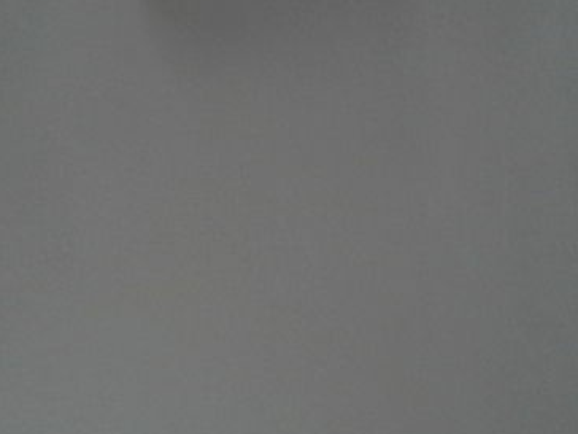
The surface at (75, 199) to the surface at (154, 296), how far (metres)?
0.060 m.
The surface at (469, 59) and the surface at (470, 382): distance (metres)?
0.147 m.
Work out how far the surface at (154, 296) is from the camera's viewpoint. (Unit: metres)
0.351 m.
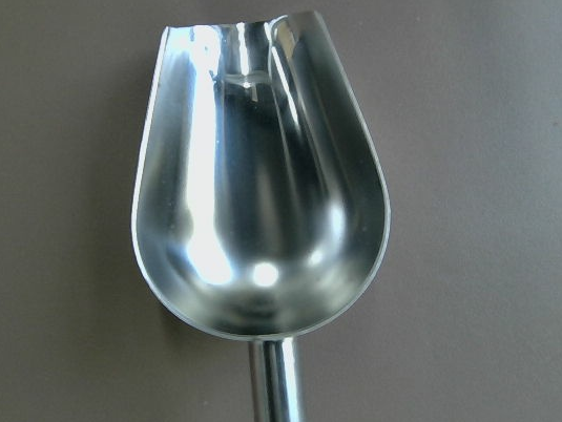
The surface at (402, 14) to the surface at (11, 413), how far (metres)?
0.260 m.
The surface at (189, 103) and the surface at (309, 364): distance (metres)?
0.128 m.
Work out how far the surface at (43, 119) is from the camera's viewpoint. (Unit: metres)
0.229 m.
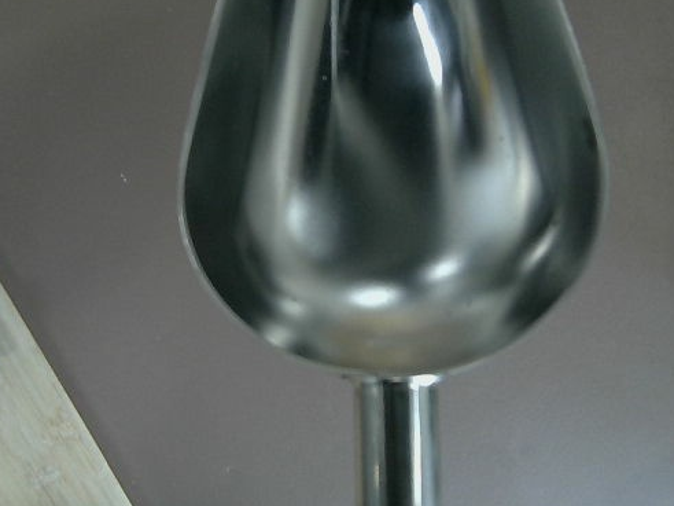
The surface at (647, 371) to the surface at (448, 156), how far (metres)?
0.347 m.
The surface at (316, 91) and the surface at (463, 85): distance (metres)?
0.033 m.
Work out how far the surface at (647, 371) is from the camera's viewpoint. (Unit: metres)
0.419 m.
